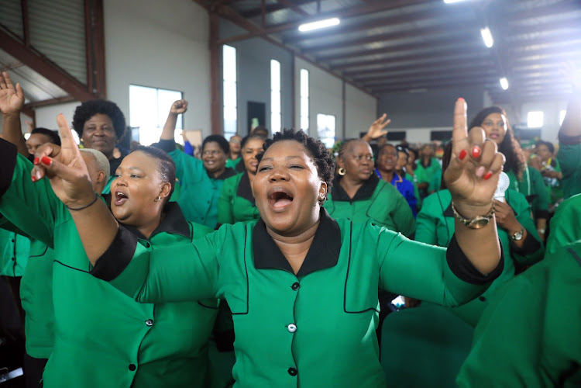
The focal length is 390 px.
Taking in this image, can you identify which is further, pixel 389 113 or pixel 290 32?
pixel 389 113

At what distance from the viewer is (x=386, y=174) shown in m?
4.37

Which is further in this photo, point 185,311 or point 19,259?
point 19,259

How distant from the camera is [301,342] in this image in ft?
3.94

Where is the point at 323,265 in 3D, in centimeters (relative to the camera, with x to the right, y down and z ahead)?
(11, 23, 126)

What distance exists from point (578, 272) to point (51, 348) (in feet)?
6.19

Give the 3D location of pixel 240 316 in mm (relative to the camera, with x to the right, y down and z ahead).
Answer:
(-159, 390, 1255)

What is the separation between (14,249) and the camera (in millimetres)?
2393

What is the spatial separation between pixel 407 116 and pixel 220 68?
43.3 feet

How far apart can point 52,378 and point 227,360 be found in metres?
0.95

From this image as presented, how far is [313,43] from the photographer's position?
50.1 feet

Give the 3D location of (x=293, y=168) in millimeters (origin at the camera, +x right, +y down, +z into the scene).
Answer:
(12, -91, 1389)

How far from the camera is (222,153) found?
411cm

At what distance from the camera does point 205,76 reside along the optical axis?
1173 cm

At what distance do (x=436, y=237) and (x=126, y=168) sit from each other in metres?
1.71

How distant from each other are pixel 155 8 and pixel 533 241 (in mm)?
10939

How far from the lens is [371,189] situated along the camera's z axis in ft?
9.49

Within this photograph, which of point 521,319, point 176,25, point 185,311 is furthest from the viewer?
point 176,25

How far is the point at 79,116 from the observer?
275cm

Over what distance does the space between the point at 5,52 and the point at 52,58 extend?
2.71 feet

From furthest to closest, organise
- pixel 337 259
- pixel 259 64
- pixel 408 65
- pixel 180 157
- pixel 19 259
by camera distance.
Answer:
pixel 408 65, pixel 259 64, pixel 180 157, pixel 19 259, pixel 337 259

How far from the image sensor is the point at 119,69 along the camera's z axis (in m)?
9.42

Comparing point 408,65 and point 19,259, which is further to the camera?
point 408,65
